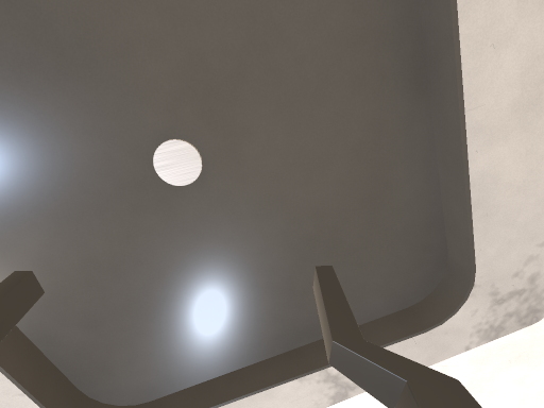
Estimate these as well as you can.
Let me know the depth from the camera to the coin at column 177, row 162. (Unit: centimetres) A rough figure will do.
Maybe 12 centimetres.
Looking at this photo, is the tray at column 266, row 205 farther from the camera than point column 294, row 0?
Yes
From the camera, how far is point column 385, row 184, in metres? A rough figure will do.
0.14 metres from the camera.
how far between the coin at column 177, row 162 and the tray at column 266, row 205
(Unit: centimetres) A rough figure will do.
Just about 5 centimetres.
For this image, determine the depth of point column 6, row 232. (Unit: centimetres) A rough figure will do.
13 centimetres from the camera.
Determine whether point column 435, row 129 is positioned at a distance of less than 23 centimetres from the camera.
Yes
